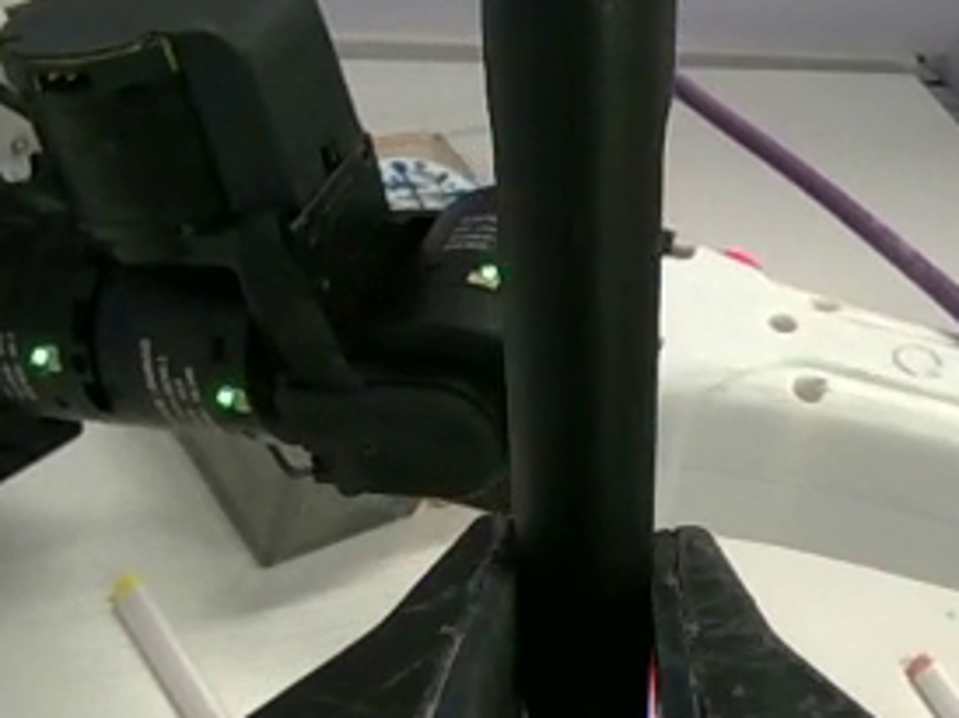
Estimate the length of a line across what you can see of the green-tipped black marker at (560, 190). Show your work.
Real size ≈ 1.3 cm
Edge pixels: (498, 190), (659, 190)
Size in the image = 659 − 498 = 161 px
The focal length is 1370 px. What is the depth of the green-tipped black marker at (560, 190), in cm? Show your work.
Depth = focal length × real size / size in the image = 1370 × 1.3 / 161 = 11.1 cm
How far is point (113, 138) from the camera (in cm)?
30.5
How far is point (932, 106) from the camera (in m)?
1.00
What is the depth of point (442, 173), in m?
0.60
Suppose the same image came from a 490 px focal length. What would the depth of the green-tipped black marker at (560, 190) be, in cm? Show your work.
Depth = focal length × real size / size in the image = 490 × 1.3 / 161 = 4.0 cm
